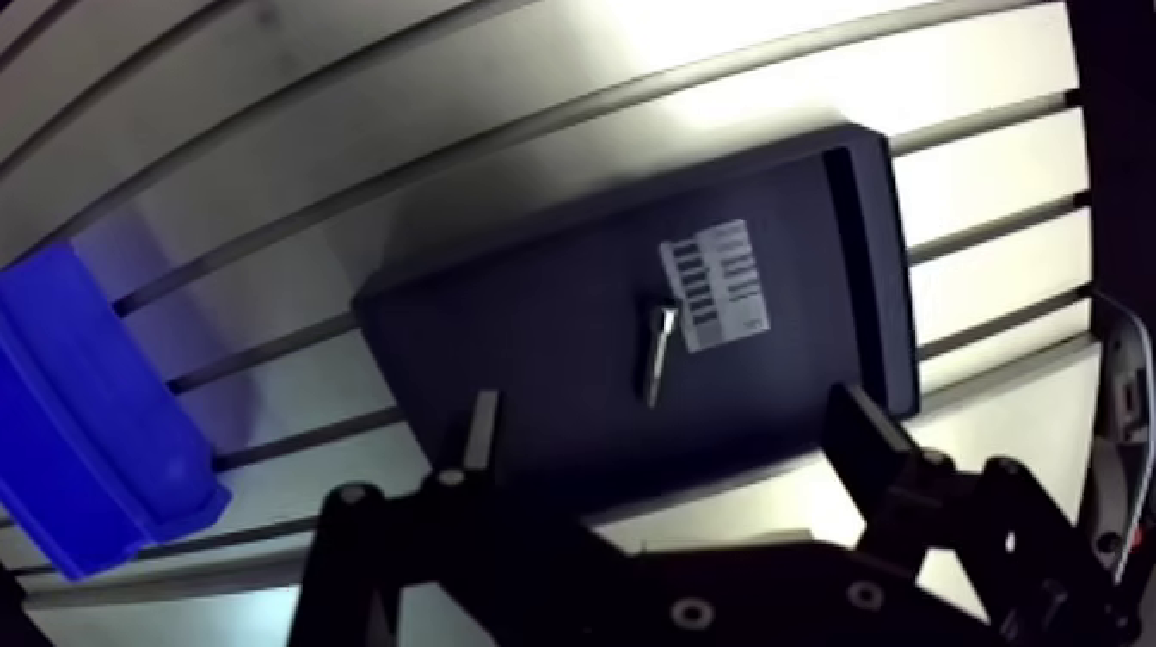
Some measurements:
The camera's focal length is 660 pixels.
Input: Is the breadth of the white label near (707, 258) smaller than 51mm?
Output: yes
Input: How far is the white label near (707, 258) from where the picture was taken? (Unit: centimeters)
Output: 25.4cm
